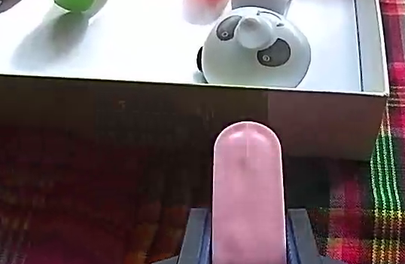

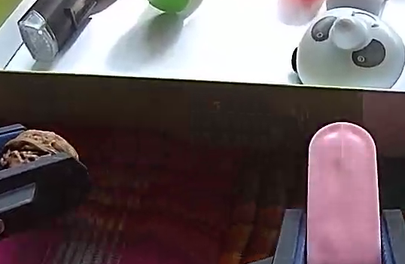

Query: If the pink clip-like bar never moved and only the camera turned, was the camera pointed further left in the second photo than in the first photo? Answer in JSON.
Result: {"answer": "yes"}
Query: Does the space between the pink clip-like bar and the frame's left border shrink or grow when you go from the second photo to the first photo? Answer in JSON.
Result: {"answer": "shrink"}
